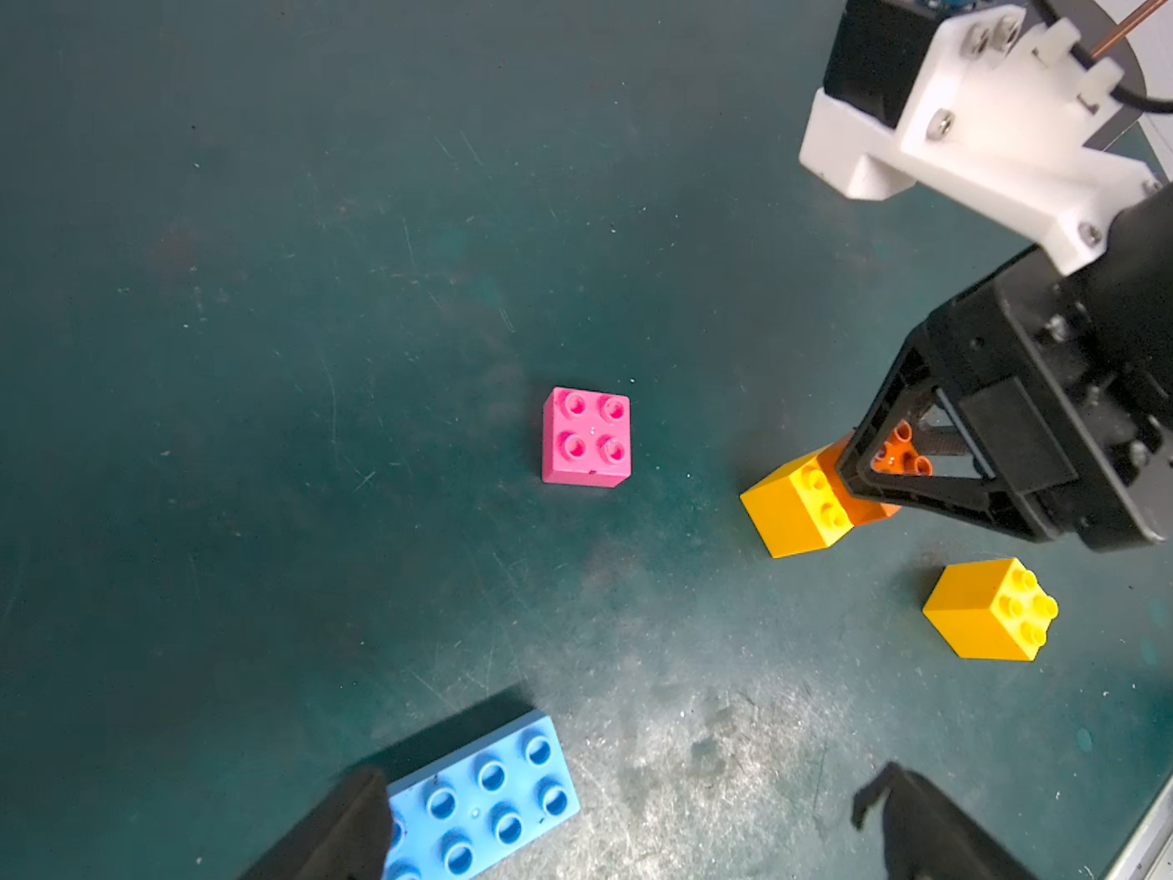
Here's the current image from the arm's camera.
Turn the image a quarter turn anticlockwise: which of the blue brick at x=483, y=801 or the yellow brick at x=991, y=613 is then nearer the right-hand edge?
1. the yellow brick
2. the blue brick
2.
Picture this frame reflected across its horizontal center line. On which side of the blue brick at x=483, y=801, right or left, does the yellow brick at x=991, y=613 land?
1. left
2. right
2.
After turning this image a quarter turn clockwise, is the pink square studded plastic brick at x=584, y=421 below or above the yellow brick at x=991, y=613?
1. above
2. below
1.
